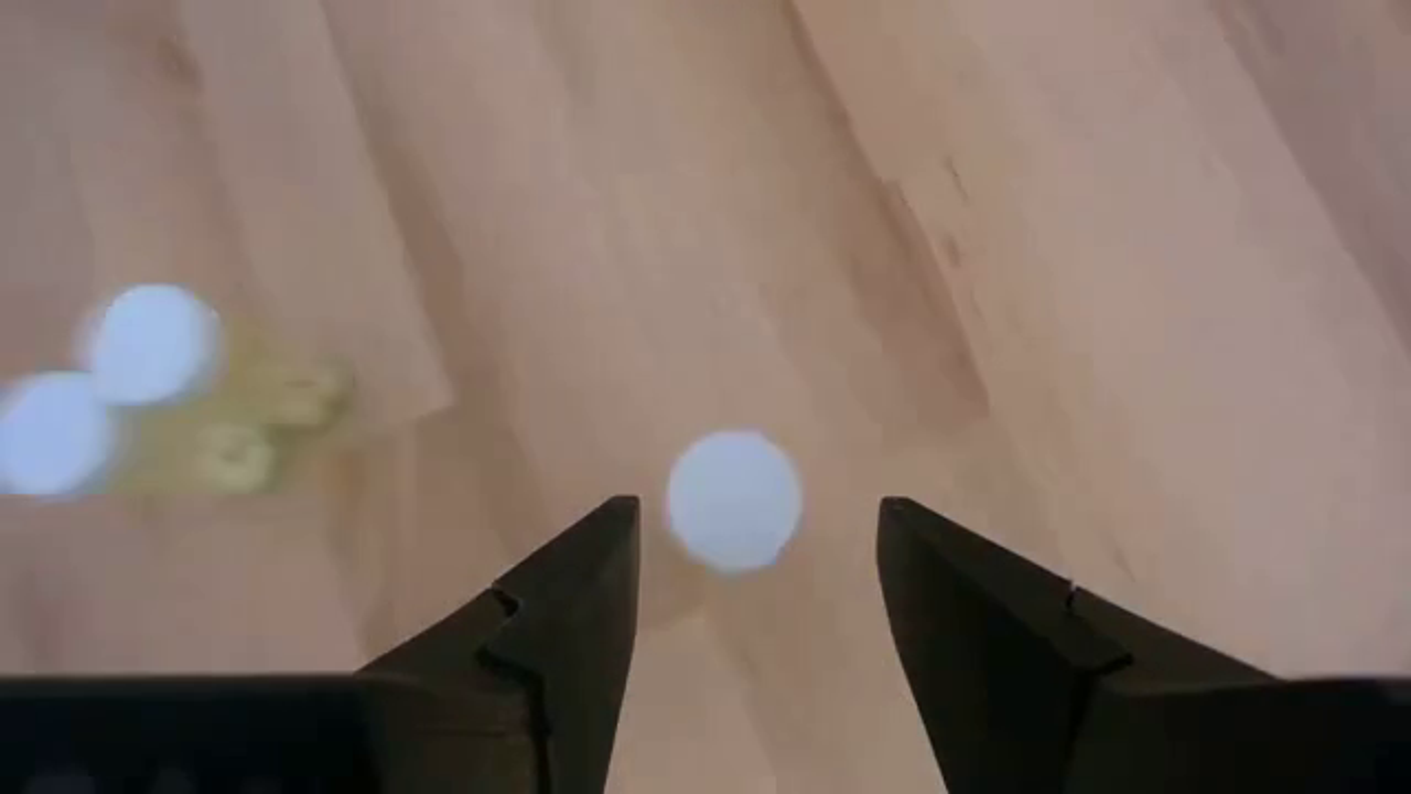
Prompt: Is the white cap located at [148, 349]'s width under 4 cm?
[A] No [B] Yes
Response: [B] Yes

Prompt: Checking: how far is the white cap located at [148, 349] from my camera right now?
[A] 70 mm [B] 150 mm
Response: [B] 150 mm

